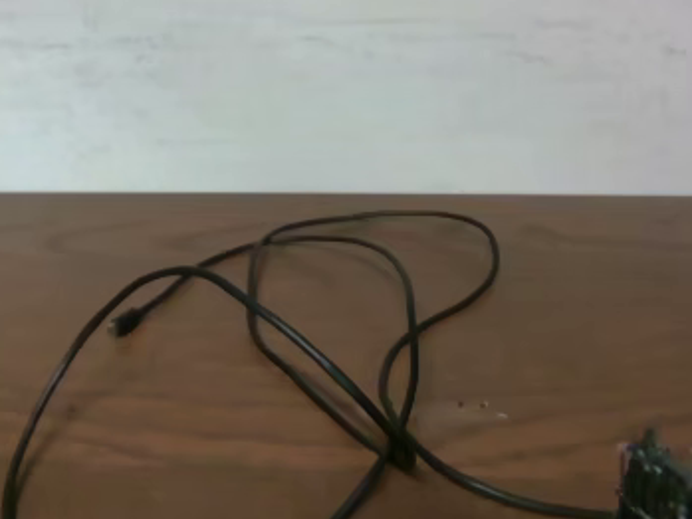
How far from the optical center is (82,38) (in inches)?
21.48

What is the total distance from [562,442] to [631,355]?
0.09 meters

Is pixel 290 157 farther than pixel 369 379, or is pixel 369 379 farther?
pixel 290 157

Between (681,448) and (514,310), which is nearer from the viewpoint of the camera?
(681,448)

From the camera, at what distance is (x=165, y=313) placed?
43.2 centimetres

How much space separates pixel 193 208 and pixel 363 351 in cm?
25.7

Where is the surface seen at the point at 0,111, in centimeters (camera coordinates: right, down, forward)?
(-31.8, -13.7, 57.0)

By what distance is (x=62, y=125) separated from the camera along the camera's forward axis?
57.9 centimetres

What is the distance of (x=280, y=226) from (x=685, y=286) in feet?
0.99

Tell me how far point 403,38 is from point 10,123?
36.5 centimetres

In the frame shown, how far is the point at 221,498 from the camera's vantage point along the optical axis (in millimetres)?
297

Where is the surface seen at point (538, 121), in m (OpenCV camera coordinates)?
(0.171, -0.123, 0.602)

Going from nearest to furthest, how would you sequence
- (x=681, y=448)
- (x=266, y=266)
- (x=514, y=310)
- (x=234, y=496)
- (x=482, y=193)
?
(x=234, y=496) → (x=681, y=448) → (x=514, y=310) → (x=266, y=266) → (x=482, y=193)

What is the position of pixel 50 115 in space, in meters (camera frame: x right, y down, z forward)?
(-0.272, -0.133, 0.574)

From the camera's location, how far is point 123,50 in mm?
552

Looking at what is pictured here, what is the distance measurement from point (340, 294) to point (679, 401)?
0.21 meters

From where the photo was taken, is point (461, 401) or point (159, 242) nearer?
point (461, 401)

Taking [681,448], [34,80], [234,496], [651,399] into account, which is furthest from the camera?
[34,80]

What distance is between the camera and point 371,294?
1.494ft

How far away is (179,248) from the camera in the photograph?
1.689 ft

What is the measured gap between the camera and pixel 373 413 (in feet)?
1.12

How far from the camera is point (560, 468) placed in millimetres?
318
